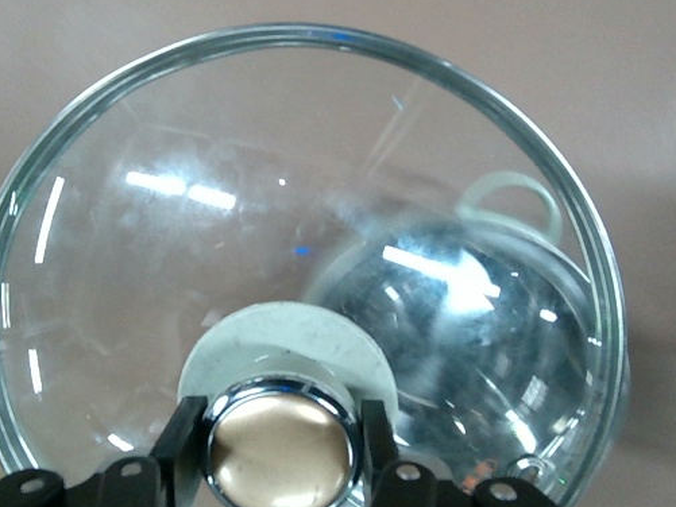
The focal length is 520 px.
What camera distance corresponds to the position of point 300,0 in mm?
469

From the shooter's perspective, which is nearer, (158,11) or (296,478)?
(296,478)

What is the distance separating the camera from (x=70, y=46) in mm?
477

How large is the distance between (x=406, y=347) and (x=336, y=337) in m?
0.054

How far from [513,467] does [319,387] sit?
10.8 cm

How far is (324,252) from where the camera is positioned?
217 millimetres

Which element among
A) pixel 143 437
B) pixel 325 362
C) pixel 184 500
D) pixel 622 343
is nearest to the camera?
pixel 184 500

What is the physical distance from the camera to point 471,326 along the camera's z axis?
21.5 cm

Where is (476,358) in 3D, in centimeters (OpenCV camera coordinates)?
(5.7, 4.3, 21.6)

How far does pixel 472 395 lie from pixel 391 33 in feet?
1.191

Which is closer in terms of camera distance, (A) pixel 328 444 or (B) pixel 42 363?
(A) pixel 328 444

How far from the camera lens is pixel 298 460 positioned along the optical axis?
0.145m

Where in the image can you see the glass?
(474, 322)

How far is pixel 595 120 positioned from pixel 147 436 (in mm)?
453

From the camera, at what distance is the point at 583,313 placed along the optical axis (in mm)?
204

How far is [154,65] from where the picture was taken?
18.3cm

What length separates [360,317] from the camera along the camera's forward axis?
21.0cm

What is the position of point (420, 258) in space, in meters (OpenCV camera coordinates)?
(0.033, 0.002, 0.213)
